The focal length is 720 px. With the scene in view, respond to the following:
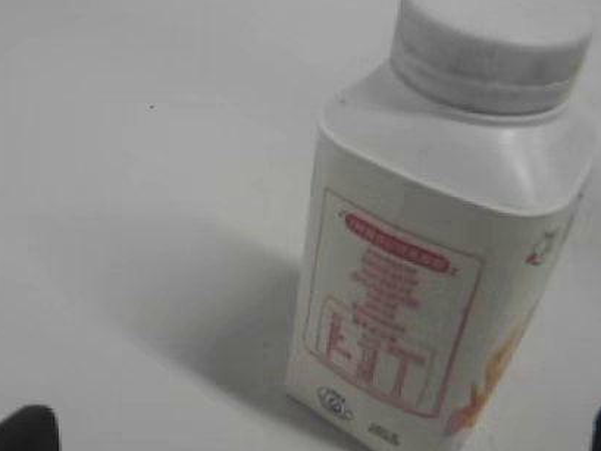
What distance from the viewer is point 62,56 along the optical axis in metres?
0.34

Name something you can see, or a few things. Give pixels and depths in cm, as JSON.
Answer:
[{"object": "bottle", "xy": [435, 297], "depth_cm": 15.8}]

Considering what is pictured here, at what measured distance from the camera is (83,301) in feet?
0.75

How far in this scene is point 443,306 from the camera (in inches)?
6.24

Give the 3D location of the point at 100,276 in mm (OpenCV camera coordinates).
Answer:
(-65, 17, 237)

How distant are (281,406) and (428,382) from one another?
0.05m

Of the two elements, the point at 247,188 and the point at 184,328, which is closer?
the point at 184,328

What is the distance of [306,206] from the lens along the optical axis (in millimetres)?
277

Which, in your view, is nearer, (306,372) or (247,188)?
(306,372)

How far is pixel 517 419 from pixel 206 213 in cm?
12.9

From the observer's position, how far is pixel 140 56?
34.7 cm

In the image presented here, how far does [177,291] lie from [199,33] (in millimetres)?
182

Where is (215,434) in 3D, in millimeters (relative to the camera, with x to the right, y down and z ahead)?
(-23, 57, 198)

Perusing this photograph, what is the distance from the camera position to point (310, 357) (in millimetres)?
195

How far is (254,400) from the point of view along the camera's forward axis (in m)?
0.21

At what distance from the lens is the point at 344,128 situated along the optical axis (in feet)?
0.51

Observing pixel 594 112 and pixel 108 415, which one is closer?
pixel 108 415

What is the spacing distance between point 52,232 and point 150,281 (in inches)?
1.60
